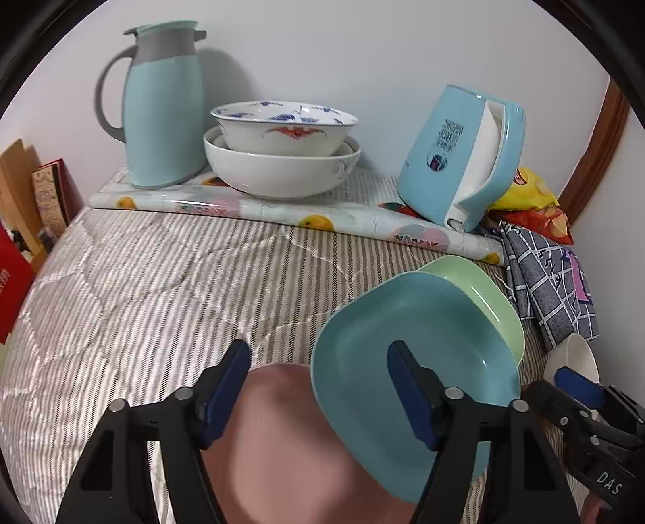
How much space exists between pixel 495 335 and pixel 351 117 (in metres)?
0.294

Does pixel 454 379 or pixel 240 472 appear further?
pixel 454 379

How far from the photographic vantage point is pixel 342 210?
10.32 inches

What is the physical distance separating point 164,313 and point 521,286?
1.319 ft

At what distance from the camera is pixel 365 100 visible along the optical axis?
30.5cm

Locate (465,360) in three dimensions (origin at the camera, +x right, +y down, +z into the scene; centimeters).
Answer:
(11.0, 5.9, 15.5)

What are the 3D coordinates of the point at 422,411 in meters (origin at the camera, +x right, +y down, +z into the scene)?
(0.036, 0.045, 0.071)

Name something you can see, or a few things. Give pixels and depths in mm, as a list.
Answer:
- pink plate (281,443): 137 mm
- striped quilt (160,290): 193 mm
- blue plate (416,343): 163 mm
- blue jug (160,109): 197 mm
- green plate (484,298): 236 mm
- blue kettle (454,162): 244 mm

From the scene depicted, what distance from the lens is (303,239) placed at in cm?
25.8

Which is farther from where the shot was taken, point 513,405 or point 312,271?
point 312,271

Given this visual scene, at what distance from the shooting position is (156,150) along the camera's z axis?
0.234 m

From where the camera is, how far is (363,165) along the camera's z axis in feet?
1.301

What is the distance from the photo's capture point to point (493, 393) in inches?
5.29

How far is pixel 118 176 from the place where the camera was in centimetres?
28.6

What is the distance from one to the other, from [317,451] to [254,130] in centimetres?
27.0

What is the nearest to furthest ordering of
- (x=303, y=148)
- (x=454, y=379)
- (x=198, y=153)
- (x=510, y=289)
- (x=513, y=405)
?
(x=513, y=405), (x=454, y=379), (x=303, y=148), (x=510, y=289), (x=198, y=153)

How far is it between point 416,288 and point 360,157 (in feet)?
1.004

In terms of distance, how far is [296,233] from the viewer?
0.858 feet
